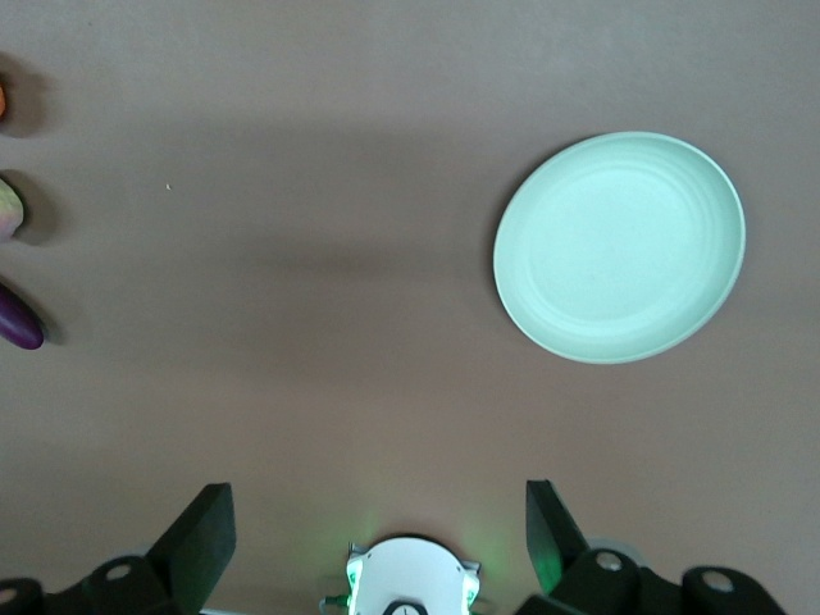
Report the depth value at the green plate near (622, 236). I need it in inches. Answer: 18.8 inches
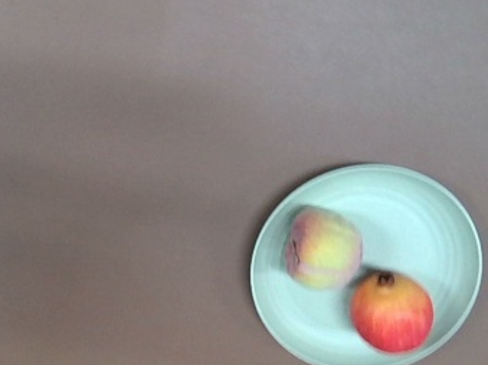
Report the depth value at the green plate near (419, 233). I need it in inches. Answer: 22.3 inches
